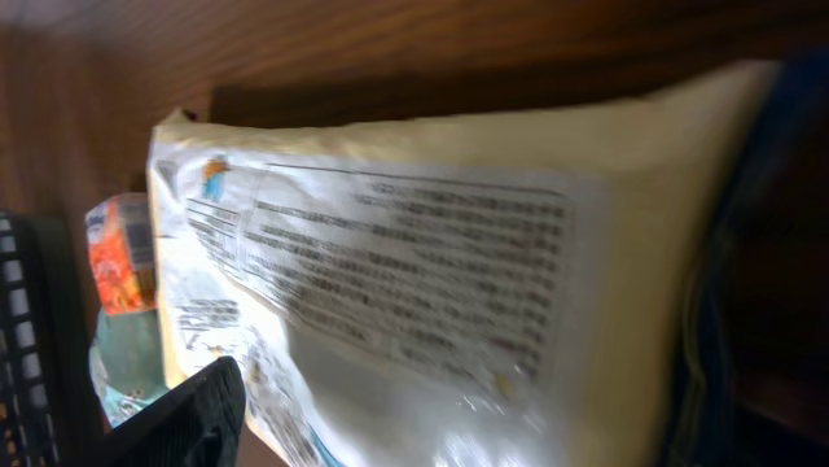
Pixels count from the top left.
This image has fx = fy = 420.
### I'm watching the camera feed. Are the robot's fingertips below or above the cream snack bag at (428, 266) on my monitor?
below

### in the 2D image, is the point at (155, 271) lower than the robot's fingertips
no

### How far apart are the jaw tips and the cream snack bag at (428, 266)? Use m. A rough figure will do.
around 0.03 meters

